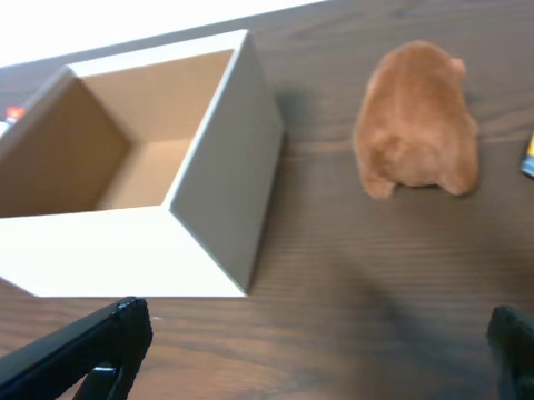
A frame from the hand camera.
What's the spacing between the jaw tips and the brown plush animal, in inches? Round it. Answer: 7
